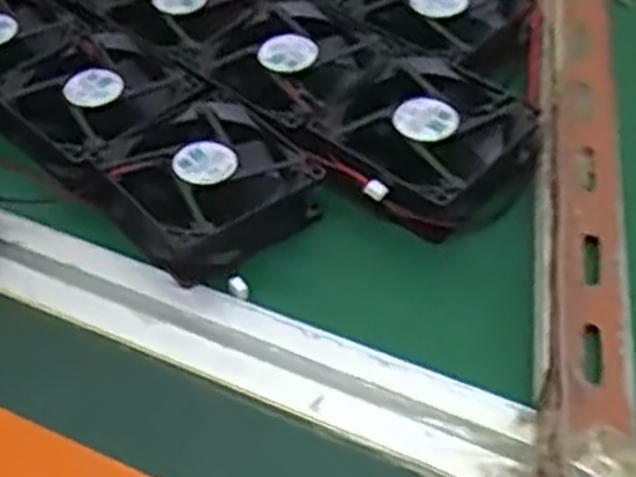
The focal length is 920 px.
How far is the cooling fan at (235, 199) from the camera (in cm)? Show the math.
Edges: (123, 134), (250, 258)
True size: about 8.2 cm
Size in the image = sqrt((250 - 123)^2 + (258 - 134)^2) = 177 px
Depth = focal length * true size / size in the image = 920 * 8.2 / 177 = 42.6 cm
